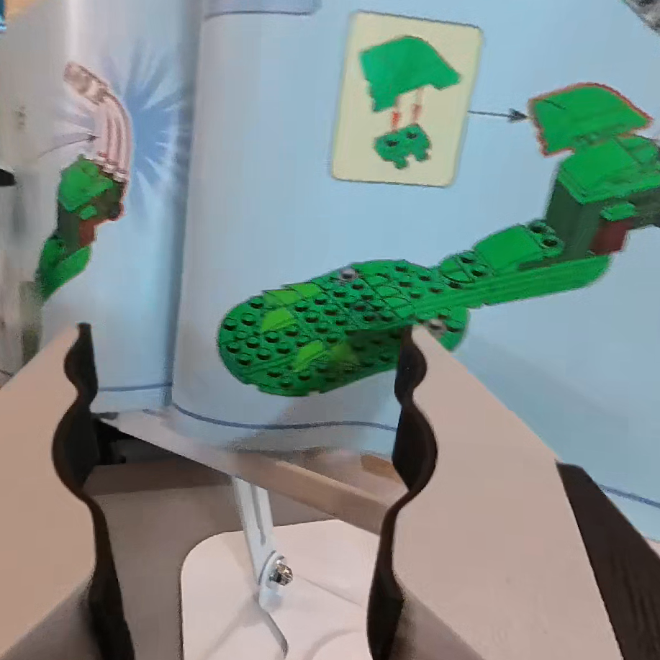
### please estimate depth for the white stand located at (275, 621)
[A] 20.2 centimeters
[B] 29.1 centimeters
B

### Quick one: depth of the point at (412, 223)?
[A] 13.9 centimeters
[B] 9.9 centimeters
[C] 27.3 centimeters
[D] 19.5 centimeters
A

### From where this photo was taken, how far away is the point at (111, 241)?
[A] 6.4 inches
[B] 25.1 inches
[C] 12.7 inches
A

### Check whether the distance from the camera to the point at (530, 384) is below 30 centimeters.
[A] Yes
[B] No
A

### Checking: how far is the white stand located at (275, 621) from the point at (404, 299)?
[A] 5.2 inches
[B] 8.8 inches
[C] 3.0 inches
B

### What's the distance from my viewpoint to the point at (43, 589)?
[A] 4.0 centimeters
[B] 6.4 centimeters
B

